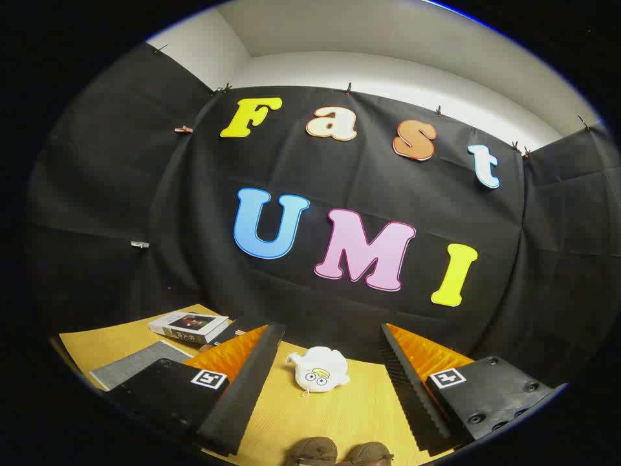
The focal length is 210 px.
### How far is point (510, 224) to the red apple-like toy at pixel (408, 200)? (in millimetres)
No red apple-like toy visible

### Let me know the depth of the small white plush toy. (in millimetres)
462 millimetres

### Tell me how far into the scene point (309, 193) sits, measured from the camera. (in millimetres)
901 millimetres

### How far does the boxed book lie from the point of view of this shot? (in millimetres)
545 millimetres

